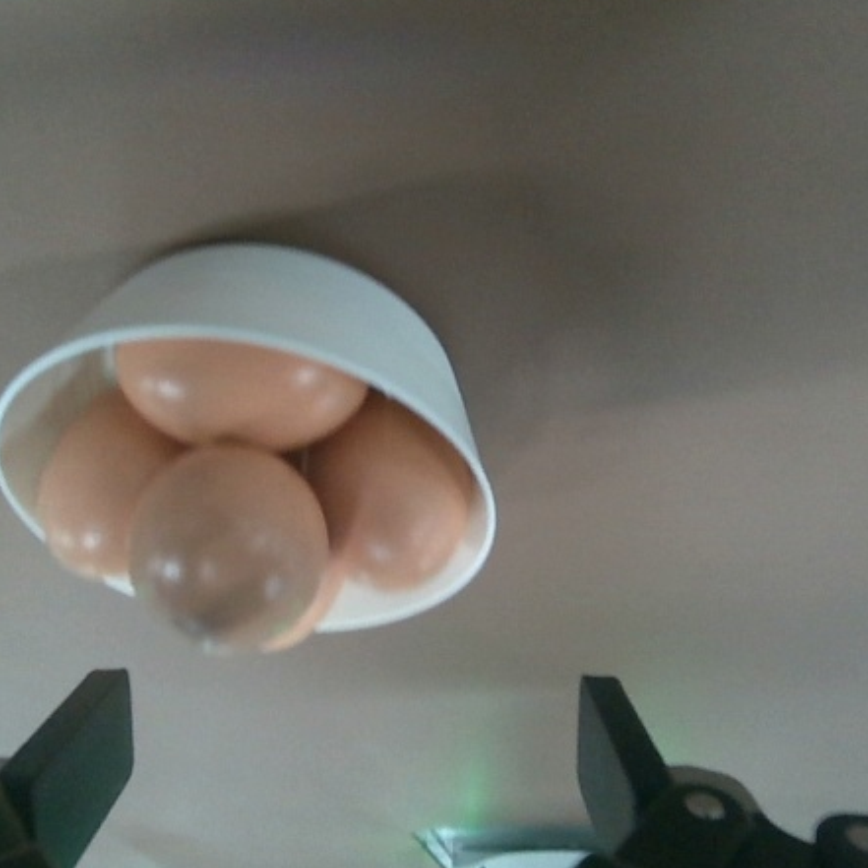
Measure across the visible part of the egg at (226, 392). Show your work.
Physical size ~ 5.0 cm
Endpoints: (121, 384), (359, 404)
Apparent size = sqrt((359 - 121)**2 + (404 - 384)**2) = 239 px
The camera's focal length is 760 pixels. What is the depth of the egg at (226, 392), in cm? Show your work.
Distance = focal length * physical size / apparent size = 760 * 5.0 / 239 = 15.9 cm
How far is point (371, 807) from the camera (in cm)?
50.3
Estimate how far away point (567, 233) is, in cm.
17.2
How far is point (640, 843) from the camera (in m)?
0.096
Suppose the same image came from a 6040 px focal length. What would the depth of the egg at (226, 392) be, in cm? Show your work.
Distance = focal length * physical size / apparent size = 6040 * 5.0 / 239 = 126.4 cm
